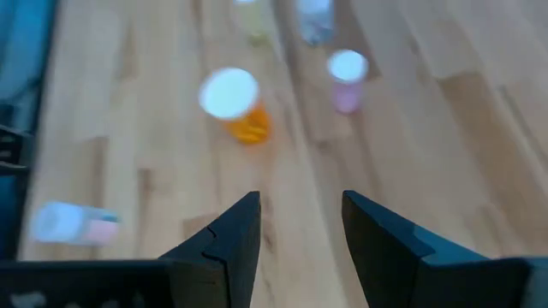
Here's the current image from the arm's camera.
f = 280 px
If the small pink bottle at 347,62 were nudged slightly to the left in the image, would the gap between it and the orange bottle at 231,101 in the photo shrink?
yes
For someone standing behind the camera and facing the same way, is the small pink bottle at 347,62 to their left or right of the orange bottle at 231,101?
right
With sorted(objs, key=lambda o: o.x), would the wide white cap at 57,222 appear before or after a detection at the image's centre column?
before
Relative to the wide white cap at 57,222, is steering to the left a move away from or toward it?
toward
